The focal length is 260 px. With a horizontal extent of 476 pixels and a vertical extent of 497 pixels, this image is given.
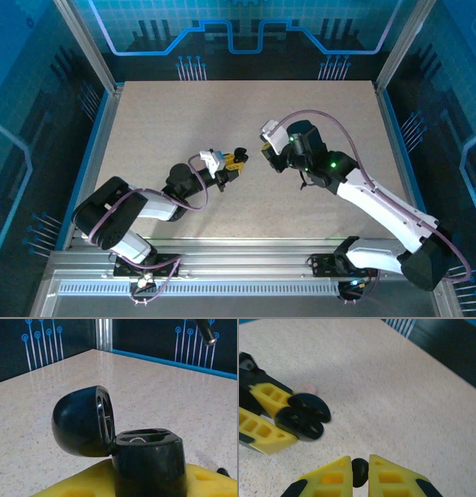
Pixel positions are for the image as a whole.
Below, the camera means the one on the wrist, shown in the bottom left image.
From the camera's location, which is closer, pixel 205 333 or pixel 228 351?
pixel 205 333

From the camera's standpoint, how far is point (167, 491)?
0.208ft

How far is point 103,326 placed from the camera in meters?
0.824

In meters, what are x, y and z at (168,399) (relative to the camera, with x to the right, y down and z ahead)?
(0.104, -0.017, 0.531)

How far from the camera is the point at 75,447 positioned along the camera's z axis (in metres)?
0.071

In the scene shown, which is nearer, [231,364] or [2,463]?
[2,463]

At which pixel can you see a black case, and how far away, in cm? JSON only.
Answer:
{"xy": [149, 484], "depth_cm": 6.3}

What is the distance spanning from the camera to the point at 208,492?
6.7cm

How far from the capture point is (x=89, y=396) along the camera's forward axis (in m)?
0.070

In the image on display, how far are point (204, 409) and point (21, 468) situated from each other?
32.8 cm

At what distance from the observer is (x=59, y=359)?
29.48 inches

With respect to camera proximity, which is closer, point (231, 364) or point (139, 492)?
point (139, 492)

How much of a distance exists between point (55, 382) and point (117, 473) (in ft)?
1.866

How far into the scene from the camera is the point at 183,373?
2.149 ft

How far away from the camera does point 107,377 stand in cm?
63.8

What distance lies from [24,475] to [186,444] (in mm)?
231

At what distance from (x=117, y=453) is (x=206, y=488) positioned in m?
0.025

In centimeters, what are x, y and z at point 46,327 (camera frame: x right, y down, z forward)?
(-18.6, -21.1, 68.2)
